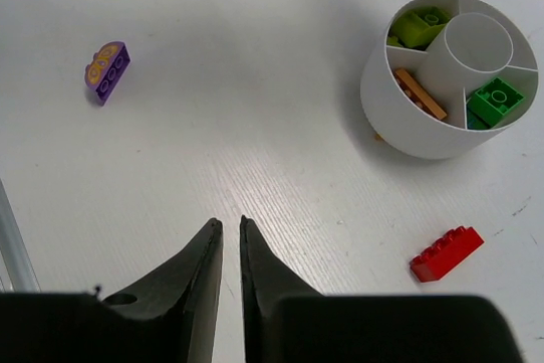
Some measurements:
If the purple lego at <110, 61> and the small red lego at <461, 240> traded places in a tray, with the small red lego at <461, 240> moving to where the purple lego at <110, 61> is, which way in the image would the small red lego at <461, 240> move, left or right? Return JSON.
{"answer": "left"}
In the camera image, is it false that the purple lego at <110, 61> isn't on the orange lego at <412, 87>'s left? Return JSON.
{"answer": "yes"}
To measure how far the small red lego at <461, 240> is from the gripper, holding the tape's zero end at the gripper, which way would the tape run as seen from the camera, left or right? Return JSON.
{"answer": "right"}
